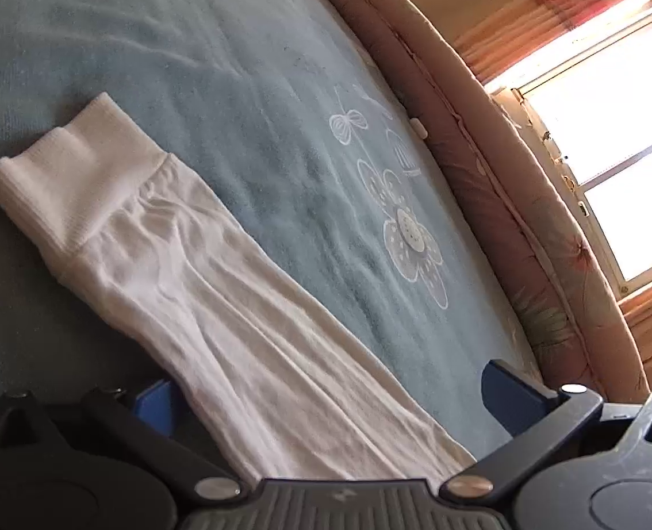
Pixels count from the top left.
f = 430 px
Taking depth into account, the surface at [587, 305] and the surface at [274, 390] are 828 mm apart.
The distance of the surface at [253, 302] from the sleeve @ [210, 292] is about 26 mm.
Seen from the camera, of the sleeve @ [210, 292] and the surface at [310, 133] the further one is the surface at [310, 133].
Of the surface at [354, 200] and the surface at [522, 330], the one nearer the lens is the surface at [354, 200].
